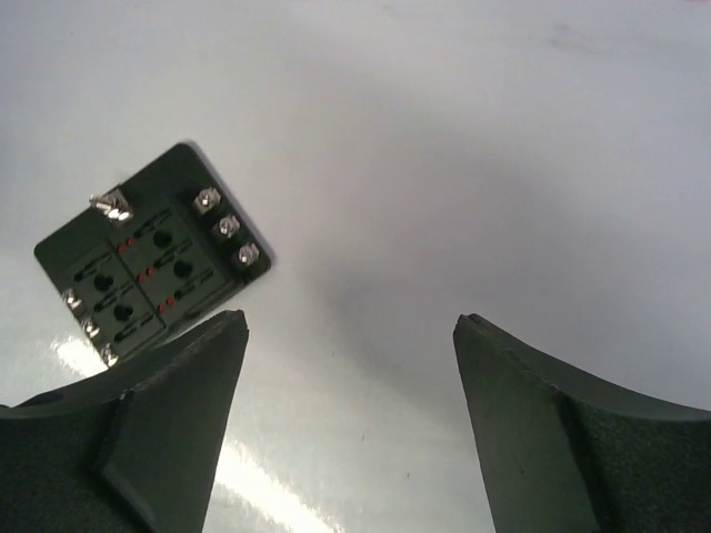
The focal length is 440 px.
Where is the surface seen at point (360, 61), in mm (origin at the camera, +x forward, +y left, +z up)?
(197, -1, 94)

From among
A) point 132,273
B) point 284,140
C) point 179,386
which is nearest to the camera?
point 179,386

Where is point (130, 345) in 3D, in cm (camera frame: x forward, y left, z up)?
(17.4, 9.2, -3.1)

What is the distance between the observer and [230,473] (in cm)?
19.0

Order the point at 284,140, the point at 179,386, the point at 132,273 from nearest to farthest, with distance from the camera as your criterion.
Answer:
the point at 179,386
the point at 132,273
the point at 284,140

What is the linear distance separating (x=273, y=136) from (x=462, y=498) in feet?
0.59

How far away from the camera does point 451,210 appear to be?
192 millimetres

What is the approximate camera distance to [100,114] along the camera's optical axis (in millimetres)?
200

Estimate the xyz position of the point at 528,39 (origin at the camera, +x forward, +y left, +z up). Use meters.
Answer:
(0.195, -0.076, 0.104)

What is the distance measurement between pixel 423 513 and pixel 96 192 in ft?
0.67

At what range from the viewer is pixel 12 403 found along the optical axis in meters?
0.20

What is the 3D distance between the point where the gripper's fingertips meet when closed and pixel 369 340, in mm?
45

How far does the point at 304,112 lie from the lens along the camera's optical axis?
19.7 centimetres

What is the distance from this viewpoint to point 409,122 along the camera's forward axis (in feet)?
0.64

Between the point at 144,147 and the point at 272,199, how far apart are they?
0.06 meters

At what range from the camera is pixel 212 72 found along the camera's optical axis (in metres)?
0.20

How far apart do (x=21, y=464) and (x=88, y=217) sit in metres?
0.17

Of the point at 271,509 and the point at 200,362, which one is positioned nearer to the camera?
the point at 200,362

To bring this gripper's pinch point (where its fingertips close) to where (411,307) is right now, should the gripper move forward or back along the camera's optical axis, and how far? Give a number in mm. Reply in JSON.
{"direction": "forward", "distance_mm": 42}

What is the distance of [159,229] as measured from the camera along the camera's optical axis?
6.88 inches

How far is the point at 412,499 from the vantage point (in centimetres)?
18.7

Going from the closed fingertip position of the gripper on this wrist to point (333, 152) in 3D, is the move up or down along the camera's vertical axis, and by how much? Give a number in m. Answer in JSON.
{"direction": "up", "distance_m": 0.070}

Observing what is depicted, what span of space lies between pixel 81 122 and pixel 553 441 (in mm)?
227

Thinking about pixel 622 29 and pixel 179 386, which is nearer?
pixel 179 386

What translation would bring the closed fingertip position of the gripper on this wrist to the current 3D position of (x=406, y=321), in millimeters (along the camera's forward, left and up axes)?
(42, -26, -5)

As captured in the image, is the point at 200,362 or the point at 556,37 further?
the point at 556,37
